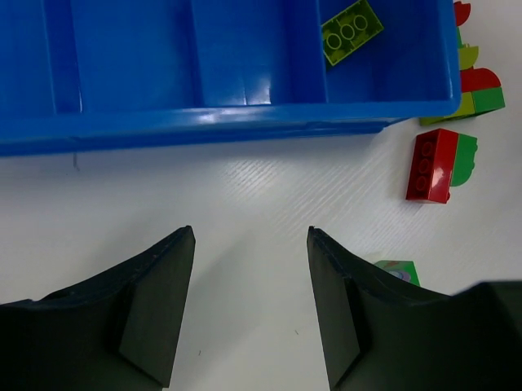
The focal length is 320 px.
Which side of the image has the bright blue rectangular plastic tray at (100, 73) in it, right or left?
left
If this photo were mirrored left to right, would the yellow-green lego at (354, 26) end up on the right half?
no
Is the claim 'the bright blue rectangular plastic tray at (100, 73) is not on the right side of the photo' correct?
yes
